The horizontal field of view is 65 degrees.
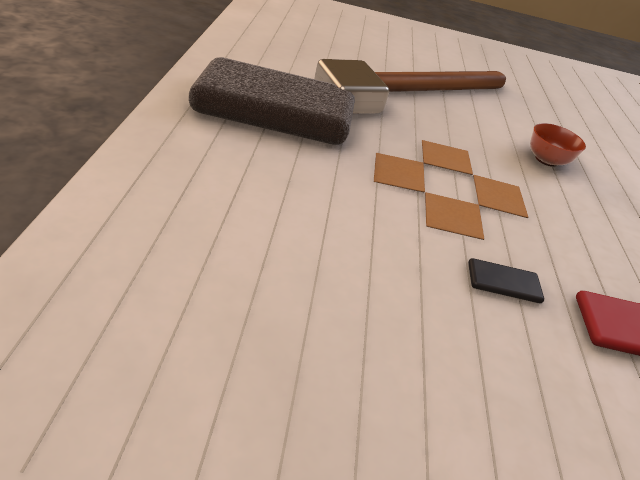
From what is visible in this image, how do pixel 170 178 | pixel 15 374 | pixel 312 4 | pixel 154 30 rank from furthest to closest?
pixel 312 4
pixel 154 30
pixel 170 178
pixel 15 374

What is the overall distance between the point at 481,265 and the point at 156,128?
1.778 feet

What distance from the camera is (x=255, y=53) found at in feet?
3.608

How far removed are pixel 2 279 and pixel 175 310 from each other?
0.185m

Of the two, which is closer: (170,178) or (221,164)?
(170,178)

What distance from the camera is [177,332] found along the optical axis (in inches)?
20.95

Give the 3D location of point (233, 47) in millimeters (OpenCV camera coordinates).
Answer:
(-188, -419, 1099)

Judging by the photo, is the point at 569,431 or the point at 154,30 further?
the point at 154,30

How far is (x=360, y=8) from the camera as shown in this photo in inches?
58.28

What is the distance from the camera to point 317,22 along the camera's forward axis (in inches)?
52.01

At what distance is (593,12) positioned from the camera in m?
2.635

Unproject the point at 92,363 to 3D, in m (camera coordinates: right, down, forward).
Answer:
(-0.220, 0.119, 0.488)

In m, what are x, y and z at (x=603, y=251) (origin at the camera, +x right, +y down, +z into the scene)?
(0.446, 0.018, 0.794)

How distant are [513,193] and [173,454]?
2.233 ft

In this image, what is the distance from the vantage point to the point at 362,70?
99.5 cm

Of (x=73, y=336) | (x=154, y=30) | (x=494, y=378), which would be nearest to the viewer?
(x=73, y=336)

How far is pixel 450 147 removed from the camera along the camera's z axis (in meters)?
0.945

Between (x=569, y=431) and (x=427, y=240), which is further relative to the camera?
(x=427, y=240)

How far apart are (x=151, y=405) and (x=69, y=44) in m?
0.813

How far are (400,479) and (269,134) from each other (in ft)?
1.929

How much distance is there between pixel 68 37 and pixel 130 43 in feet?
0.380

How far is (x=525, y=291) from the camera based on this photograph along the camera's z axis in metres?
0.669

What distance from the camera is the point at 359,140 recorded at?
90.6cm
